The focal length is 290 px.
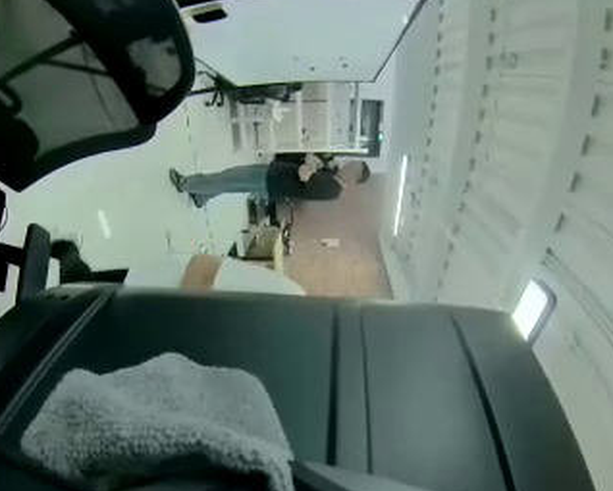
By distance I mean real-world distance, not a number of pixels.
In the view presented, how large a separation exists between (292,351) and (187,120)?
320.9 cm

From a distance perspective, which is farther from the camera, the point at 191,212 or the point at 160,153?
the point at 191,212

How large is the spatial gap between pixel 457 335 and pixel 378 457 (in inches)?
7.28

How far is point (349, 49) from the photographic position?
4.162 feet

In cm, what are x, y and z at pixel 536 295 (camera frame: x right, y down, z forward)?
(112.3, 18.7, 121.7)

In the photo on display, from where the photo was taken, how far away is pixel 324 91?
13.699ft

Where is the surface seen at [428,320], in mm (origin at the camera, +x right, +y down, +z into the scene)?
(146, 84, 325)

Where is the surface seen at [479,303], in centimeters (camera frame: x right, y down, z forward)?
(161.0, 47.3, 247.9)

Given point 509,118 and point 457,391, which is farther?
point 509,118

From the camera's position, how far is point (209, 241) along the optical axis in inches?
137.67

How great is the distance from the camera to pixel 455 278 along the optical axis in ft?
10.002

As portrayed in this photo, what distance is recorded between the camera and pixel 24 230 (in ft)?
3.710

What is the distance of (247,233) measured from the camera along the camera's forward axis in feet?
15.846

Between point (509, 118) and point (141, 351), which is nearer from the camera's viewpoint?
point (141, 351)

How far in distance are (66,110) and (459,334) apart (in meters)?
0.863

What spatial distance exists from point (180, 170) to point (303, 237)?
2.957m

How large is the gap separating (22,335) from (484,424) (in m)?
0.504

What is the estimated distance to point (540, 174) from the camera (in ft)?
5.184

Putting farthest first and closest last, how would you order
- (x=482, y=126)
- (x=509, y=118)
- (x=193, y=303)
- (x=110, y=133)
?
(x=482, y=126)
(x=509, y=118)
(x=110, y=133)
(x=193, y=303)

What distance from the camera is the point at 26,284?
56.7 cm

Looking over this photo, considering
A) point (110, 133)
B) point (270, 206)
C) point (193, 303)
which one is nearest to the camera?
point (193, 303)

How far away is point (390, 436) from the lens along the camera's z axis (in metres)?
0.191

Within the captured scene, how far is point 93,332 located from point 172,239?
2.586 meters
